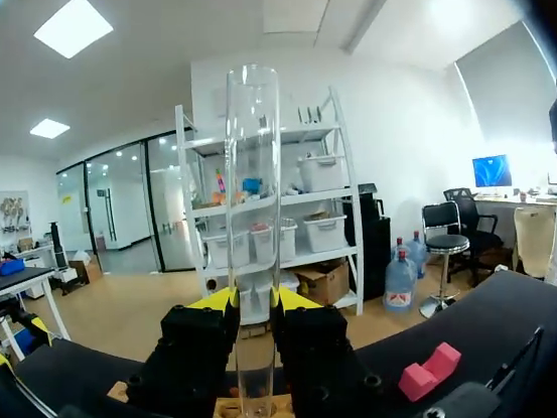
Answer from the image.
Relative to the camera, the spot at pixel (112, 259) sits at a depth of 322 centimeters.
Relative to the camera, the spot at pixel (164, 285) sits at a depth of 254 centimeters.
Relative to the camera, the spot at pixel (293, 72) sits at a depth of 178 centimeters.
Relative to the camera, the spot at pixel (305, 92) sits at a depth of 180 centimeters.
